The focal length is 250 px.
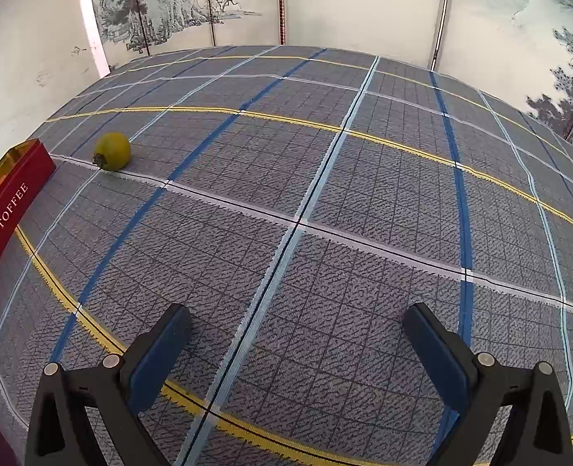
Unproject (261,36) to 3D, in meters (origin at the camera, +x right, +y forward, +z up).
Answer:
(-0.102, 0.732, 0.729)

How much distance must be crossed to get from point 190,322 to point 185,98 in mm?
276

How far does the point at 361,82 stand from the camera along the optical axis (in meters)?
0.28

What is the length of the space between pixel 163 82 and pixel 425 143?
398 mm

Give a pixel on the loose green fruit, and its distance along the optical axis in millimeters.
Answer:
(113, 151), 172 millimeters

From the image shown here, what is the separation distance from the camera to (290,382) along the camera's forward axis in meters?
0.10

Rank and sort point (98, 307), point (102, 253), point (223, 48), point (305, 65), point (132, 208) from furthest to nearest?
point (223, 48) > point (305, 65) > point (132, 208) > point (102, 253) > point (98, 307)

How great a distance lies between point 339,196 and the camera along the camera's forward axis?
15.7 centimetres

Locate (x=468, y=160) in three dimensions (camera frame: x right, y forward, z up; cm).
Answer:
(16.6, 18.2, 6.7)

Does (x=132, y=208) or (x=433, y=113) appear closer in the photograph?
(x=132, y=208)

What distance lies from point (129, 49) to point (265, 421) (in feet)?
6.00

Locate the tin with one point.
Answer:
(8, 217)

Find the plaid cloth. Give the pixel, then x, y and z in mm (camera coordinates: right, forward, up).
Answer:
(341, 200), at (34, 155, 20)

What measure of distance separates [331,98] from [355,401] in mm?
268

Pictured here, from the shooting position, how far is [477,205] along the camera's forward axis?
0.492 ft

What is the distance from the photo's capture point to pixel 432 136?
0.20 meters

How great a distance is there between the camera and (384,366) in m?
0.10

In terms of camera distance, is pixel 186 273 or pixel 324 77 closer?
pixel 186 273

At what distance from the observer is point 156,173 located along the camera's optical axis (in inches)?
7.14

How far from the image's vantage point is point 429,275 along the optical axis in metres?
0.12
